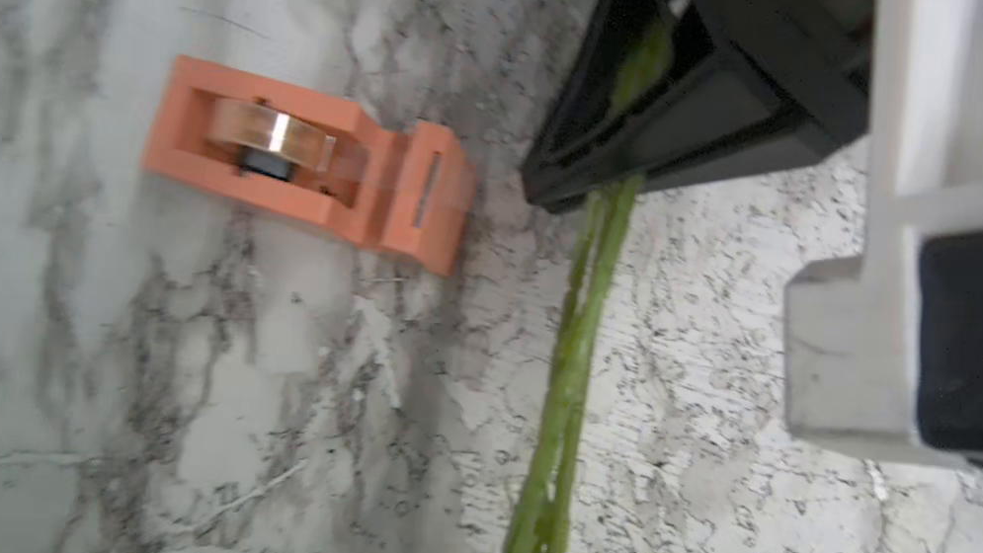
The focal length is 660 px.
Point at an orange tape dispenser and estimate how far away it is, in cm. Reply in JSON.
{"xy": [277, 145], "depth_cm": 22.9}
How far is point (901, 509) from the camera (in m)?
0.237
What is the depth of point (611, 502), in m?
0.254
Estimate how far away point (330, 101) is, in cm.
23.4
